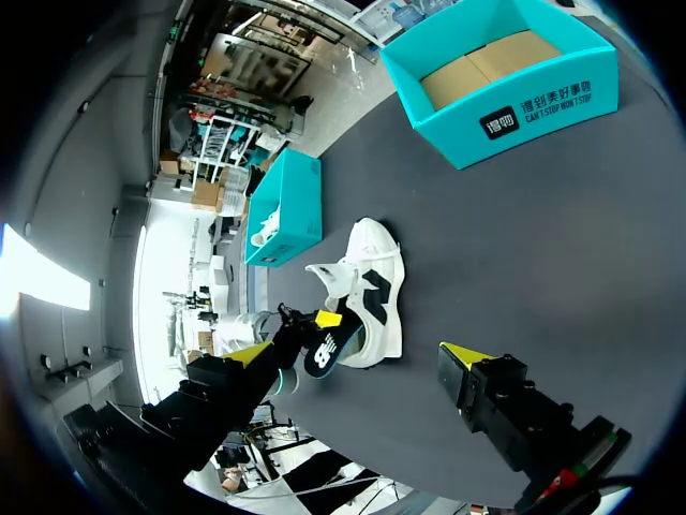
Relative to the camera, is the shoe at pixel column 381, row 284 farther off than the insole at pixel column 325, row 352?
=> Yep
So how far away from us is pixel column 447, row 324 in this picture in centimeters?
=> 34.2
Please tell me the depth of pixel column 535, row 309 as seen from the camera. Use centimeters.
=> 23.7
